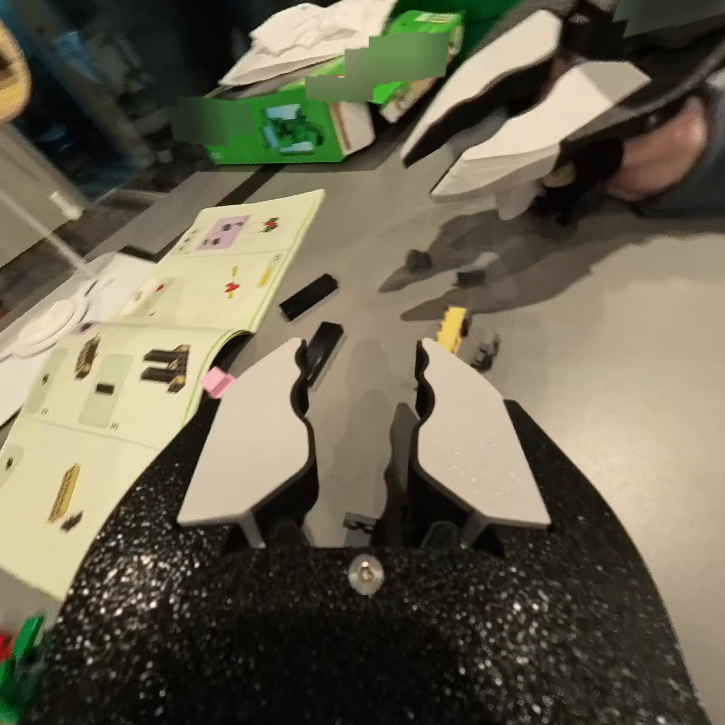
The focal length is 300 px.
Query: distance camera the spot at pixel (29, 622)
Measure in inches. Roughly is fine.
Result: Approx. 6 inches.
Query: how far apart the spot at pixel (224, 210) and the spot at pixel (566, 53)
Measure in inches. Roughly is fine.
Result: Approx. 14 inches.
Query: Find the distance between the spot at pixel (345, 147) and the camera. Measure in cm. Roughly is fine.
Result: Approx. 36 centimeters.
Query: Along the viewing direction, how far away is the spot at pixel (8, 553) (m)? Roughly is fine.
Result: Approx. 0.19 meters.
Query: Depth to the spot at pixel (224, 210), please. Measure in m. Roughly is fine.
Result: Approx. 0.39 meters.
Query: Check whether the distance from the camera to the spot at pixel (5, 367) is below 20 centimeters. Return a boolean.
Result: False
